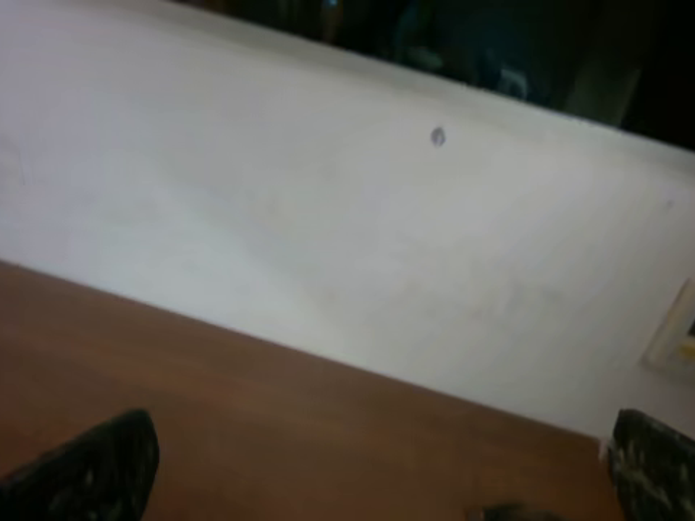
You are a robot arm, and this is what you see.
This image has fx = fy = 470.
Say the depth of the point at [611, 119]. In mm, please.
517 millimeters

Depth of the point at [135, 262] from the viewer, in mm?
677 millimeters

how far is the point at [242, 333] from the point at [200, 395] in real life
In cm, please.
14.0 centimeters

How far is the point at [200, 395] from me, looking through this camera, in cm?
55.3 centimeters

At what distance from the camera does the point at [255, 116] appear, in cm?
57.1 centimeters

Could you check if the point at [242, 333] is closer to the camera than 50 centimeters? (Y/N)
N

